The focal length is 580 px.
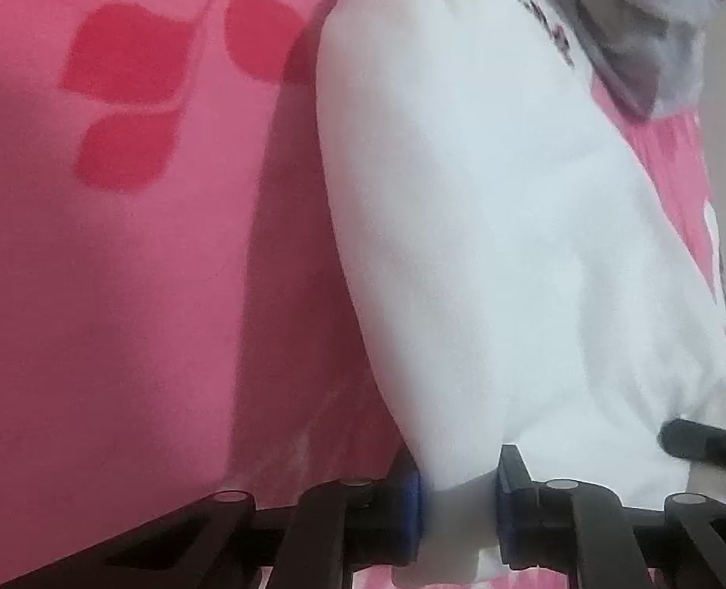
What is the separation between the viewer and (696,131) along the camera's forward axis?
77.9 centimetres

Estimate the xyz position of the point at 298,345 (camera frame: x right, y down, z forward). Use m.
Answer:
(-0.022, 0.017, 0.199)

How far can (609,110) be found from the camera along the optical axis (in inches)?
18.22

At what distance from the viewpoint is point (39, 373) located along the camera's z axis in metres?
0.135

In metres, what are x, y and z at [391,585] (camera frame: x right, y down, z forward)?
(0.008, 0.112, 0.204)

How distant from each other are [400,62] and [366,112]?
25 mm

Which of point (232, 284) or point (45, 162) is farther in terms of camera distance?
point (232, 284)

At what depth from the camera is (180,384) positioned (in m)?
0.165

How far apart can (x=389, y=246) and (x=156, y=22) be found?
4.45 inches

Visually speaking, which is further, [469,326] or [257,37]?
[257,37]

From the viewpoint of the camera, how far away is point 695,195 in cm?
67.8

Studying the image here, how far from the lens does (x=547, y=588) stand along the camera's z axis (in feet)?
0.904

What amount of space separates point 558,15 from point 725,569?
0.451m

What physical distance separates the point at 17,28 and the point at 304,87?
0.114 metres

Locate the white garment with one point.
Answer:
[498,249]

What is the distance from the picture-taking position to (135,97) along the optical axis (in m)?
0.166

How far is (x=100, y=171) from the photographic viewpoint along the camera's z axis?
156mm

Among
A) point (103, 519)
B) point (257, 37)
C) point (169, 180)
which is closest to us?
point (103, 519)
